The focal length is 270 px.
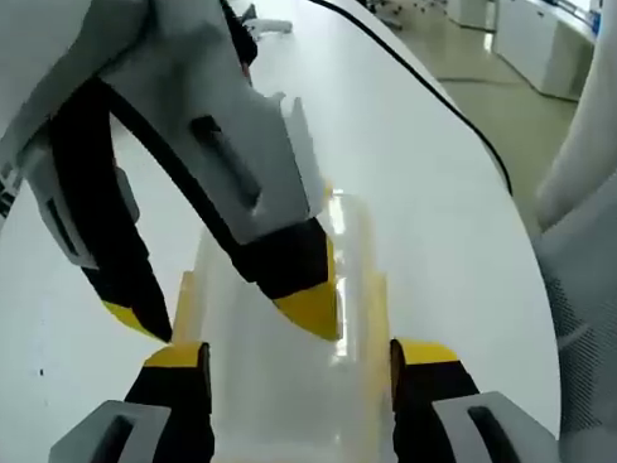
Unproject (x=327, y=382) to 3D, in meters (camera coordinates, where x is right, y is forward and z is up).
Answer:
(0.014, 0.172, -0.110)

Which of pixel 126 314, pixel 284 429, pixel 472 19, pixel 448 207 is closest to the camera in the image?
pixel 126 314

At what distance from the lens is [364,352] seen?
0.587ft

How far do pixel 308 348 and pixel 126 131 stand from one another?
506 millimetres

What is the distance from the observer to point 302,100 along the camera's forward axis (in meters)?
0.343

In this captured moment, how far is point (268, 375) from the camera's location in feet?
0.591

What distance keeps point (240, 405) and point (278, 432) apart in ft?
0.117

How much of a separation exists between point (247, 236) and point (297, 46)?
552 mm

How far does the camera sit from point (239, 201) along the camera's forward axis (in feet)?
0.201

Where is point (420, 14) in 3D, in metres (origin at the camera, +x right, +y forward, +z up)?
(1.579, 2.510, 2.924)

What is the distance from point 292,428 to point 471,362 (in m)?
0.141

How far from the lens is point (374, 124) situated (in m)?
0.295

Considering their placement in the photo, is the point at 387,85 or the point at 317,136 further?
the point at 387,85

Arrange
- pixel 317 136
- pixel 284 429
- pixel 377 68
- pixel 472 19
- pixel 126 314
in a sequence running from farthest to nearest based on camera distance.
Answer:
pixel 472 19
pixel 377 68
pixel 317 136
pixel 284 429
pixel 126 314

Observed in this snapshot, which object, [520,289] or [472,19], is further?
[472,19]

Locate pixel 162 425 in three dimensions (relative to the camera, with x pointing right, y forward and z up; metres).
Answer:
(-0.035, 0.045, -0.048)

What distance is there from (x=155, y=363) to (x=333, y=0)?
1.017 m

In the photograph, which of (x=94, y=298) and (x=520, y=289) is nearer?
(x=520, y=289)

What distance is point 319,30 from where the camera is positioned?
19.60 inches

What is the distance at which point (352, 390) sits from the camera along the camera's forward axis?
0.166 meters

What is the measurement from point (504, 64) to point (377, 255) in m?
2.893

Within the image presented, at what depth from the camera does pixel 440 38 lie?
6.714 ft

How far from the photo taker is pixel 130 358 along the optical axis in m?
0.195
